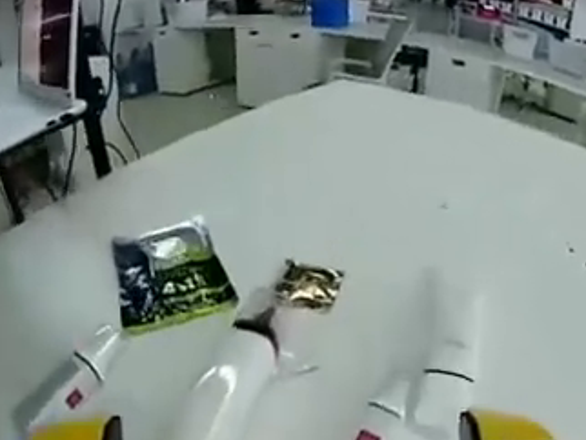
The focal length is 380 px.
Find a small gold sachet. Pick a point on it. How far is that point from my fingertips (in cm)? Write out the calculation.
Where the fingertips would meet: pixel (322, 403), depth ≈ 12.8 cm
Small gold sachet: pixel (308, 286), depth ≈ 38.5 cm
Ahead = object depth - fingertip depth = 38.5 - 12.8 = 25.7 cm
Right of the fingertips ≈ 0.6 cm
Down from the fingertips ≈ -1.6 cm
Straight-line distance = √(ahead² + right² + down²) = √(25.7² + 0.6² + (-1.6)²) = 25.8 cm
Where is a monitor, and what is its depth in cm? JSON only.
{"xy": [51, 30], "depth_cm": 47.3}
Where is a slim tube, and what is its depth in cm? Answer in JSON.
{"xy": [73, 379], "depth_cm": 25.9}
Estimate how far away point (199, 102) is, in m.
3.37
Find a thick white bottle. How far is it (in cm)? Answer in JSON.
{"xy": [213, 413], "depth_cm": 24.3}
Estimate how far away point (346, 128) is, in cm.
75.2
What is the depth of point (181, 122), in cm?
291.5
